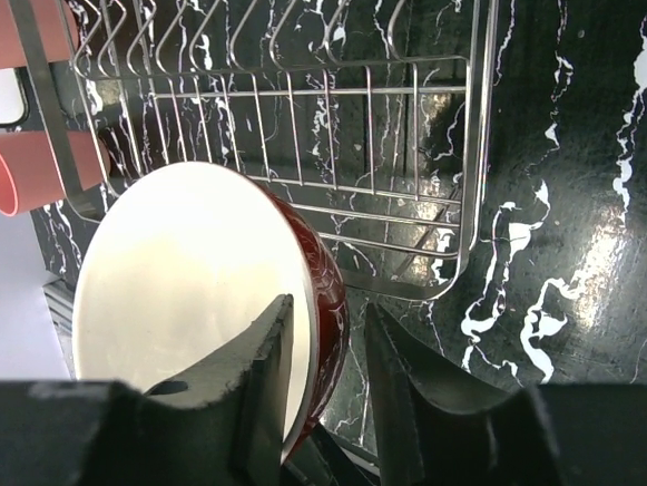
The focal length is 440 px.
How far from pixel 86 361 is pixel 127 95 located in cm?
33.7

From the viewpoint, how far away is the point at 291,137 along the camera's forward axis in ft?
1.105

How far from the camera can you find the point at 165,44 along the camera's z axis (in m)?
0.378

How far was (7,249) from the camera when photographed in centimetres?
66.9

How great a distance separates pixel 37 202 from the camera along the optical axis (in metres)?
0.435

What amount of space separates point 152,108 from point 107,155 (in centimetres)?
10.7

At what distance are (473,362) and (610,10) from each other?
22.8 cm

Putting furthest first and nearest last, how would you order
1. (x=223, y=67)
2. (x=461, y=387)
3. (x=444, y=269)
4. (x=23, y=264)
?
(x=23, y=264) > (x=223, y=67) > (x=444, y=269) > (x=461, y=387)

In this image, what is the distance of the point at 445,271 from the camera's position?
301 millimetres

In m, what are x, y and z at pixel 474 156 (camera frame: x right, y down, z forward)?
(0.091, -0.052, 0.260)

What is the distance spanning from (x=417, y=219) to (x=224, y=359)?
22.2cm

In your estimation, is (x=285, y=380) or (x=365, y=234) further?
(x=365, y=234)

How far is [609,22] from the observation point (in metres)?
0.205

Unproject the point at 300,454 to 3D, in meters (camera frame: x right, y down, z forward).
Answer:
(-0.012, 0.108, 0.221)

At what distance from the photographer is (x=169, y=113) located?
406mm

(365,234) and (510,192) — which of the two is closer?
(510,192)

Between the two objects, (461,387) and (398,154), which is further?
(398,154)

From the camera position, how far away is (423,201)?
11.22 inches

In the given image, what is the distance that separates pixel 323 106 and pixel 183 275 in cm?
17.5

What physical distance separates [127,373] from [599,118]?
0.255 metres

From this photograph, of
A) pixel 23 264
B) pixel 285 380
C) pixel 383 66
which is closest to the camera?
pixel 285 380

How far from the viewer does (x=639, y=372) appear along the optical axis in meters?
0.251

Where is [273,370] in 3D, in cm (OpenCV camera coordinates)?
(-1.1, 2.9, 9.8)
